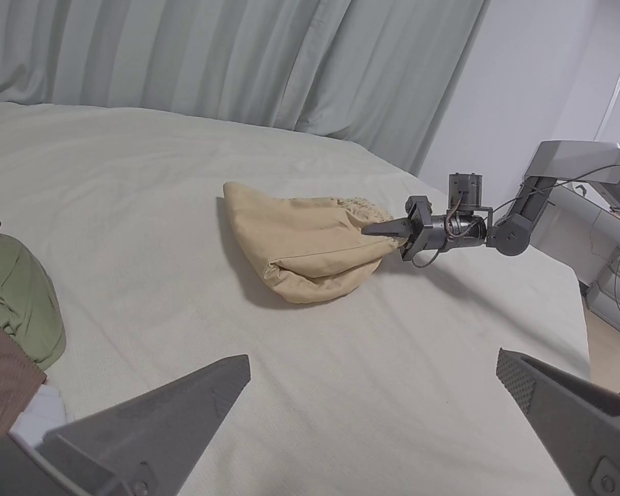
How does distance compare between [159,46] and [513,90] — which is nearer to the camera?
[159,46]

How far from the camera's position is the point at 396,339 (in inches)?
12.17

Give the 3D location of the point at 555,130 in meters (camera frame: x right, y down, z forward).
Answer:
(2.146, -1.036, 1.581)

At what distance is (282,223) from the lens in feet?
1.262

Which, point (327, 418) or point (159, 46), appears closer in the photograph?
point (327, 418)

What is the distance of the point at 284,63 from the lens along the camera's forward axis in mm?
1111

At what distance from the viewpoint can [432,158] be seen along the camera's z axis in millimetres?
2001

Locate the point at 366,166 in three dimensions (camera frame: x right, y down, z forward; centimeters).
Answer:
(23.4, -35.2, 109.3)

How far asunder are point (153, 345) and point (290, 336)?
0.134 meters

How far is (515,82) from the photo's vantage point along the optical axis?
4.545ft

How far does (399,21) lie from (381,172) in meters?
0.993

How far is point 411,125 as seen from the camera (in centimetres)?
175.7

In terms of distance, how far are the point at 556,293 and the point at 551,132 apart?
1.765 m

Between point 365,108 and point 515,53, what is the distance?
1342mm

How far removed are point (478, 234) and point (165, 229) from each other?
1.547ft

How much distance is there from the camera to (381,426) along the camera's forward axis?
0.694 feet

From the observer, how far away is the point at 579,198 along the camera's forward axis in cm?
139.1

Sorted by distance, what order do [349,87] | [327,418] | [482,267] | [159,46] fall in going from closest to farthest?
[327,418], [482,267], [159,46], [349,87]

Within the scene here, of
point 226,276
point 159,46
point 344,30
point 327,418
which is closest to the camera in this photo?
point 327,418

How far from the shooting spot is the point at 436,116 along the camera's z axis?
1869 millimetres

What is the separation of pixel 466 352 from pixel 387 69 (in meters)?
1.653

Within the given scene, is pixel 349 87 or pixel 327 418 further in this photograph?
pixel 349 87

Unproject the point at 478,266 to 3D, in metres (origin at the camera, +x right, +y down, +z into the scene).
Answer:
(0.384, 0.049, 0.533)
